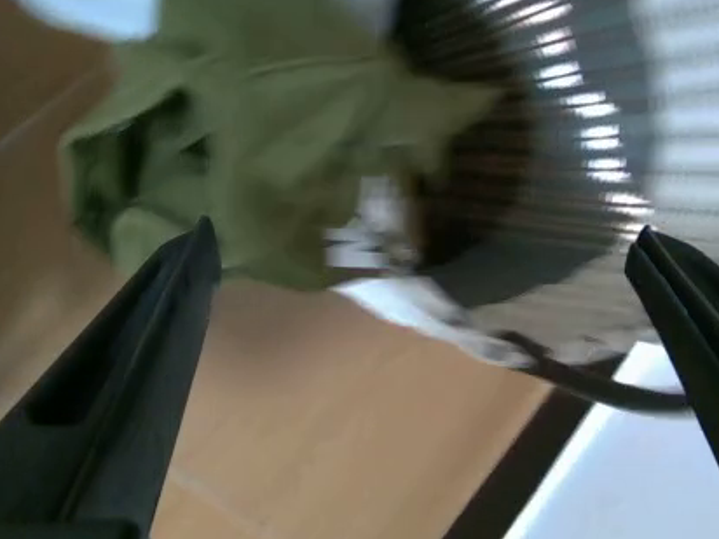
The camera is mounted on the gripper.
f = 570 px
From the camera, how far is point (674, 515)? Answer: 736 mm from the camera.
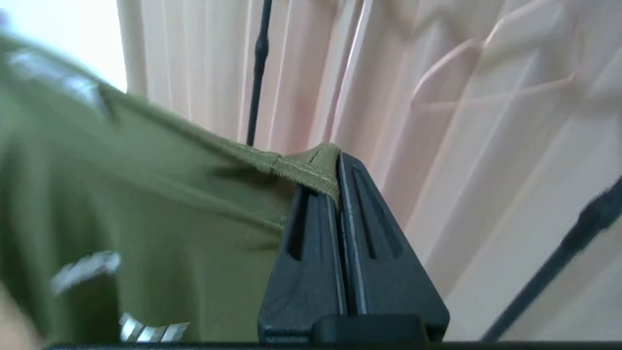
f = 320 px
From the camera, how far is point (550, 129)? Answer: 593 mm from the camera.
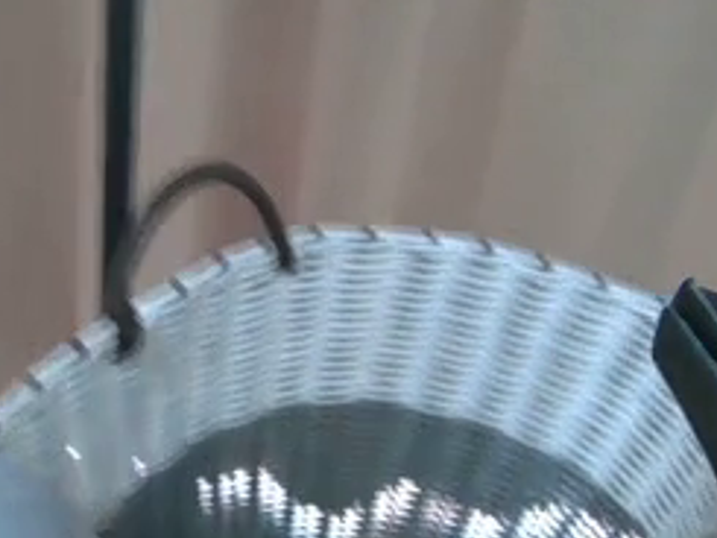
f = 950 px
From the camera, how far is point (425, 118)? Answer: 837 mm from the camera.
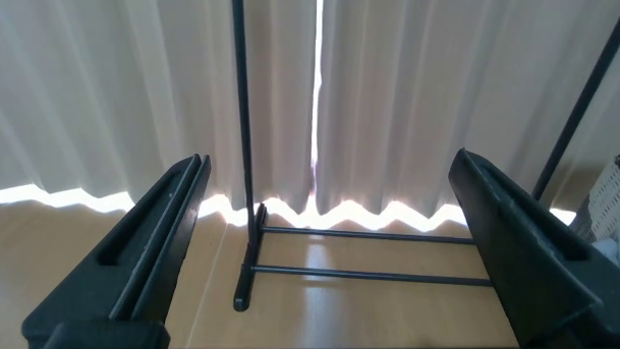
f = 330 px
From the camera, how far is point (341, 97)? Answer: 925 mm from the camera.
